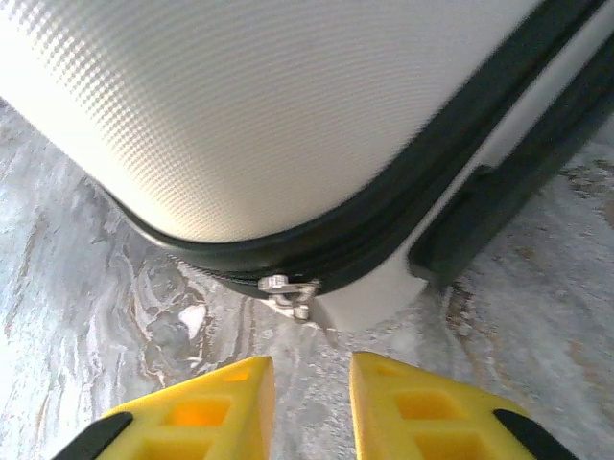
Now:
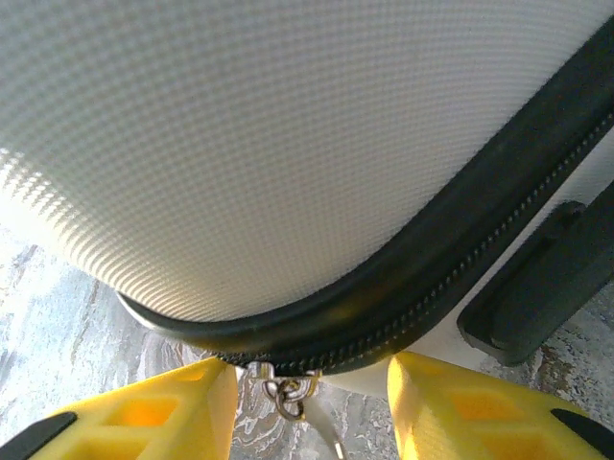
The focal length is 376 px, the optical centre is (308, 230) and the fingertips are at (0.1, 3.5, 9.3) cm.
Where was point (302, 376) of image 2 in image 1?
[307, 284]
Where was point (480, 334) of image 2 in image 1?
[422, 262]
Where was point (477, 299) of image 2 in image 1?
[423, 236]
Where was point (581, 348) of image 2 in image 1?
[478, 280]
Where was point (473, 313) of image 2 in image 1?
[419, 247]
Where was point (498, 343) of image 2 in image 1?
[434, 266]
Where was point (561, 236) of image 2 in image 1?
[479, 188]
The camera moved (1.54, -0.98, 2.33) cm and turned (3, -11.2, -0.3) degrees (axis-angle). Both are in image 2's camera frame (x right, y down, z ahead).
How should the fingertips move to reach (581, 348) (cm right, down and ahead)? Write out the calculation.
Match in image 1: (478, 280)
Lens distortion: small
With the camera's turn undone = (478, 280) rotated by (-3, 11.2, 0.3) degrees = (578, 309)
Shift in y = 309 − 348 = -39 px
Pixels from centre = 309 − 230 = 79 px
Depth = (focal length × move down − pixels from centre × move ahead) / shift = (376 × (-0.98) − 79 × 2.33) / (-39) = (-368.48 − 184.07) / (-39) = -552.55 / (-39) = 14.2 cm
Right of the camera ≈ 10.5 cm
Down from the camera ≈ 4.5 cm
From the fingertips = (right, down, depth) − fingertips = (10.5, 4.5, 14.2) − (0.1, 3.5, 9.3) = (10.4, 1.0, 4.9) cm
Between the fingers? no
